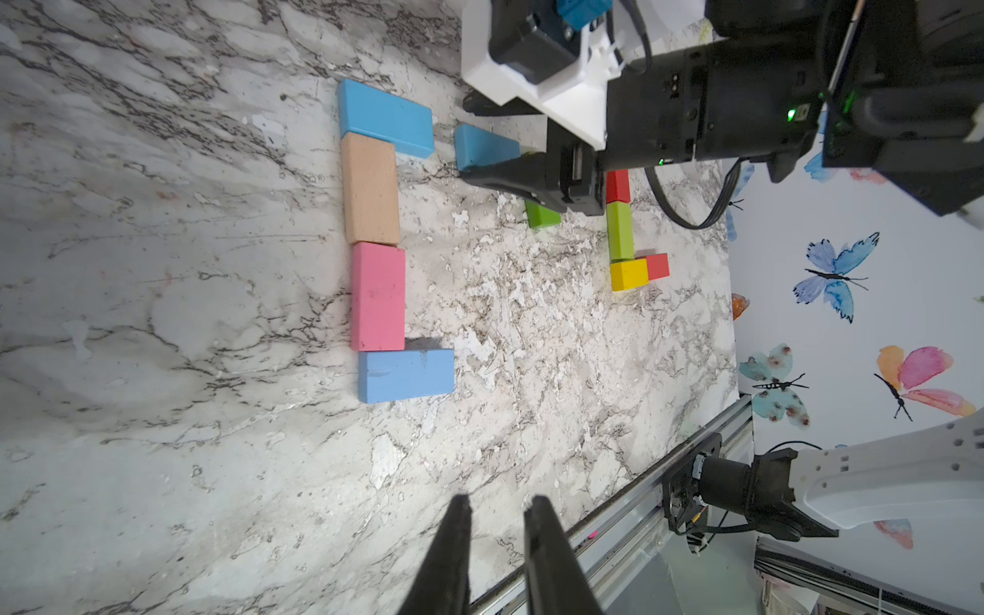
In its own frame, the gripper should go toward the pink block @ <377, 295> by 7.0 cm left and 0.4 cm up.
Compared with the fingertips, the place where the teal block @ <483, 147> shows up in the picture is higher.
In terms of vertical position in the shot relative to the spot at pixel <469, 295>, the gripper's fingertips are further down.
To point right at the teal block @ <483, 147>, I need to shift 1.0 cm left and 7.5 cm up.
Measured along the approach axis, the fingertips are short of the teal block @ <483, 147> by 22.9 cm.
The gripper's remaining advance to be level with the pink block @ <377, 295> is 12.6 cm.
